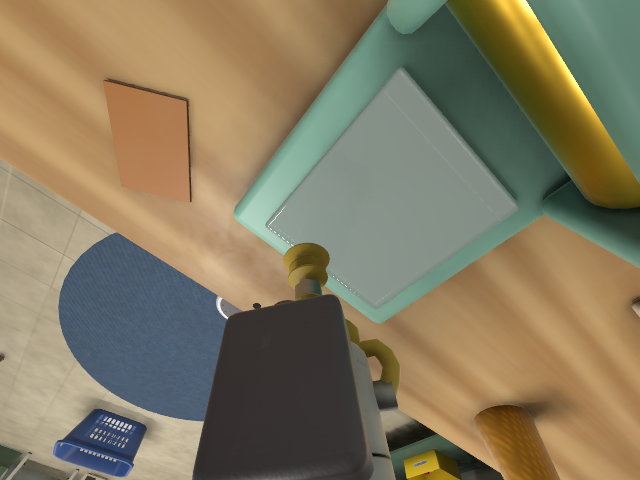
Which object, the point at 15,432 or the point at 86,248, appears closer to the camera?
the point at 86,248

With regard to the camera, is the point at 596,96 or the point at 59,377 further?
the point at 59,377

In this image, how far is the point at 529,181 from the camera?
16.3 centimetres

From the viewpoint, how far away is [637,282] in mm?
227

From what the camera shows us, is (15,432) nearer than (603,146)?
No

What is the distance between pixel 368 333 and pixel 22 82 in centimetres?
36.6

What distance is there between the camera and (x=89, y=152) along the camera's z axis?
205mm

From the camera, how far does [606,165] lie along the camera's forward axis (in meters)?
0.112

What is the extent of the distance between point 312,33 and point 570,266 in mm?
284

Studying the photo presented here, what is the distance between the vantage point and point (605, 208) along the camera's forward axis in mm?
130

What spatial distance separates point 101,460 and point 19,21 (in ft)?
10.547

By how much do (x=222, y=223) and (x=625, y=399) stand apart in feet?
1.688

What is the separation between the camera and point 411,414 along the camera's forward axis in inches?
13.97

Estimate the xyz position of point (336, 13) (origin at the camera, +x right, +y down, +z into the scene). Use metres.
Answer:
(0.010, -0.138, 0.152)

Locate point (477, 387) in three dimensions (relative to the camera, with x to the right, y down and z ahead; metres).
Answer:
(0.199, 0.186, 0.315)

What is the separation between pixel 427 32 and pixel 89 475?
183.40 inches

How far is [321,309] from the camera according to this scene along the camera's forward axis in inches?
2.46

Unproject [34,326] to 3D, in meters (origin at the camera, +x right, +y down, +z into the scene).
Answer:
(-1.863, 0.565, 1.631)

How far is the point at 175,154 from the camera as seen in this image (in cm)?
19.8

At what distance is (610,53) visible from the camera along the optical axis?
0.065 metres

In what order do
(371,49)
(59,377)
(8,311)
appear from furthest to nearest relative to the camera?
(59,377)
(8,311)
(371,49)

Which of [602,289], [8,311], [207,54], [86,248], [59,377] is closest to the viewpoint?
[207,54]

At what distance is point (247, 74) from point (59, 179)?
19.4 centimetres
